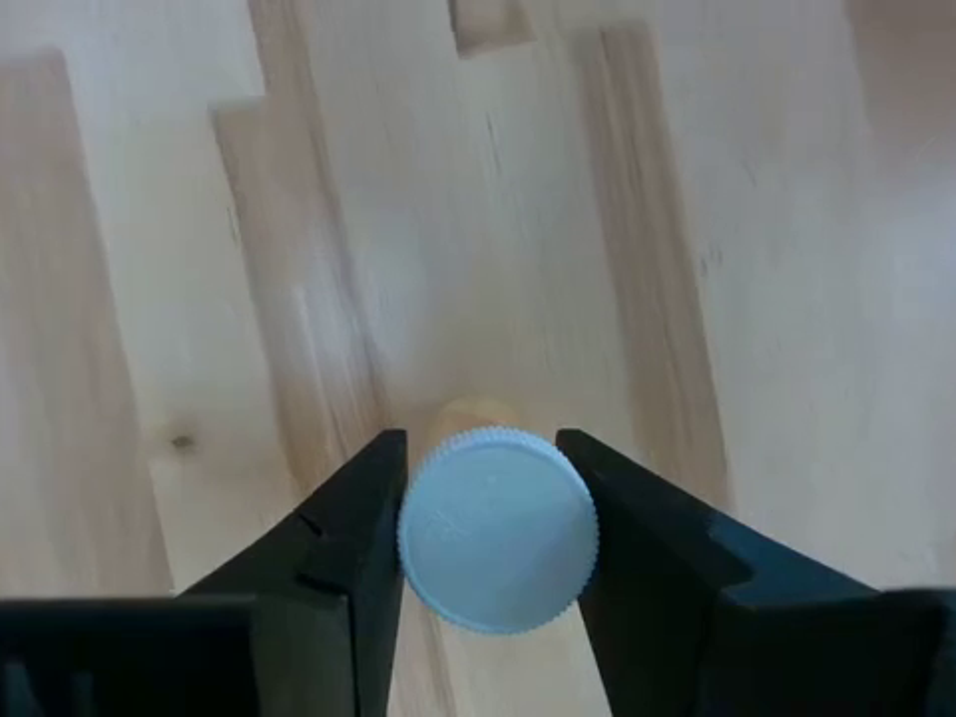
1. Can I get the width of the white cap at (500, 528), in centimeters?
2.5 centimeters.
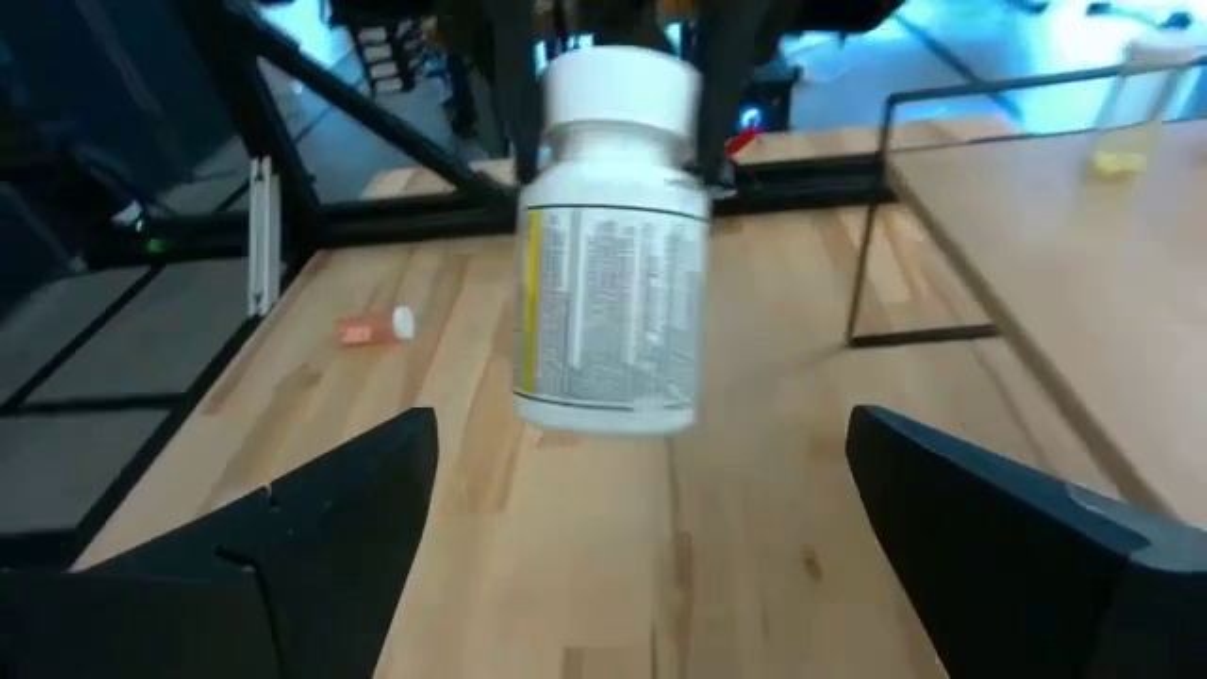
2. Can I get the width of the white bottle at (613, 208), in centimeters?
4.7 centimeters.
